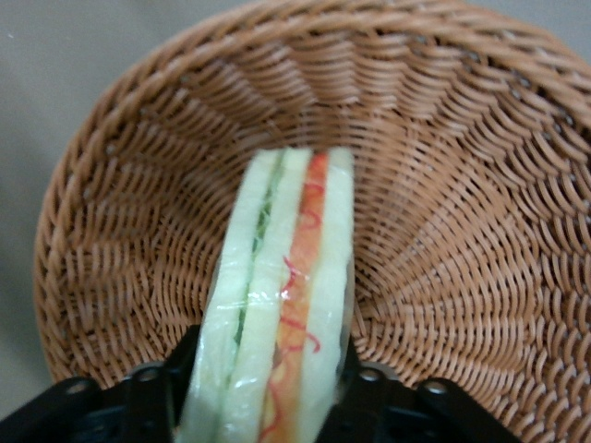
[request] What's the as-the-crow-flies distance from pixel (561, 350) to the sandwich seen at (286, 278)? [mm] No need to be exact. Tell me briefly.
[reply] Approximately 149 millimetres.
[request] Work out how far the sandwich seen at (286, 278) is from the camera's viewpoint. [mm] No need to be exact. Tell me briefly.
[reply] Depth: 129 millimetres.
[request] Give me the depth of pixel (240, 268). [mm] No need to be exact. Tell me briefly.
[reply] Roughly 134 millimetres from the viewpoint.
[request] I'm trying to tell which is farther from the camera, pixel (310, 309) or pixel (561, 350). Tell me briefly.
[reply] Pixel (561, 350) lies farther out.
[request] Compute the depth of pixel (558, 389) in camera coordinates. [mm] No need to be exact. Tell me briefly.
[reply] I'd say 178 millimetres.
